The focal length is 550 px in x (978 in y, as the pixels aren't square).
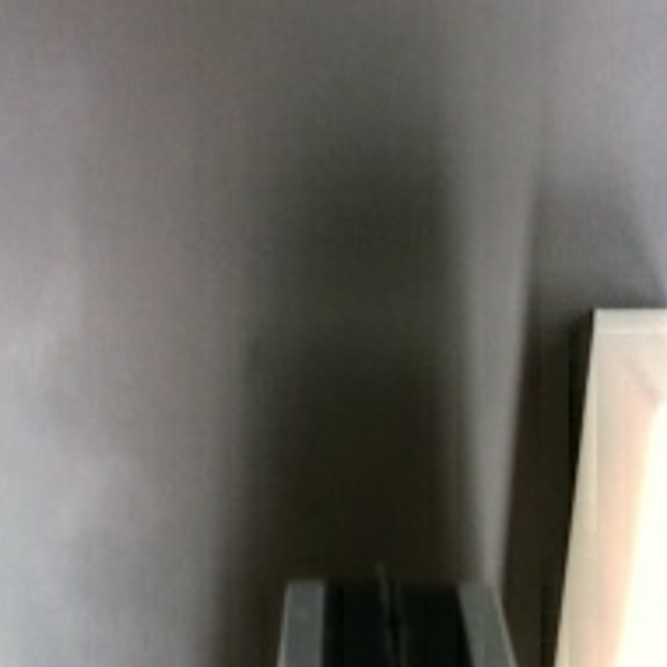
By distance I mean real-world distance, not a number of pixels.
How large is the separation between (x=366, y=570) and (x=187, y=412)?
5.5cm

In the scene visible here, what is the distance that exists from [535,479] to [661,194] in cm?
5.2

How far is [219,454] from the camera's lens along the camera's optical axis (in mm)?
147

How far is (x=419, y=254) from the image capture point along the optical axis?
0.136 meters

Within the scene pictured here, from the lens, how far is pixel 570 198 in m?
0.134

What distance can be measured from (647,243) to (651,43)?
0.091 ft

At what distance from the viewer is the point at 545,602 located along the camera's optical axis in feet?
0.528

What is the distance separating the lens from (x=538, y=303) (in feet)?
0.459

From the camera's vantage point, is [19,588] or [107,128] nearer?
[107,128]

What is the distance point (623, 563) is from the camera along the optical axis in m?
0.127

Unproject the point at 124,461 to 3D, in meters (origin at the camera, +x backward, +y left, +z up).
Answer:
(-0.147, 0.055, -0.019)

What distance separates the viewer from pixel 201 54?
0.124 m

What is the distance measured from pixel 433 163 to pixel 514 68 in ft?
0.071

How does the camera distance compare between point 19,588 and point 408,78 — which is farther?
point 19,588

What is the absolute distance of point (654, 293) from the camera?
0.459ft

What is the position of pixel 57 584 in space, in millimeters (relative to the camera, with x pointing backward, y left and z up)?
(-155, 75, -39)

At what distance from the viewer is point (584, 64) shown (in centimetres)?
12.7

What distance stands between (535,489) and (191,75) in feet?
0.354

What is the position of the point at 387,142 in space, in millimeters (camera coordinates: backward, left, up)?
(-130, -13, 25)

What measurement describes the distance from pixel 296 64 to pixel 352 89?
1.3 centimetres
